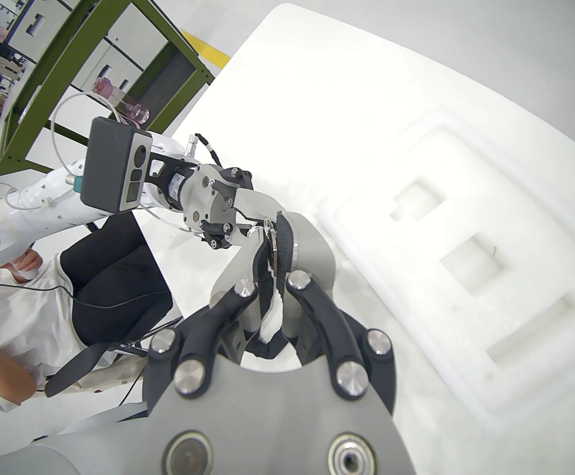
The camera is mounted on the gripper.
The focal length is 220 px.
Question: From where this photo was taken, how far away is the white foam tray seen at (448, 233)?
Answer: about 23.1 cm

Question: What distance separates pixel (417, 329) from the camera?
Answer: about 22.6 cm

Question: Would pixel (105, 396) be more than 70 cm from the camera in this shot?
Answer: yes

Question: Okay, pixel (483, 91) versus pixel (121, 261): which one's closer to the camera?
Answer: pixel (483, 91)

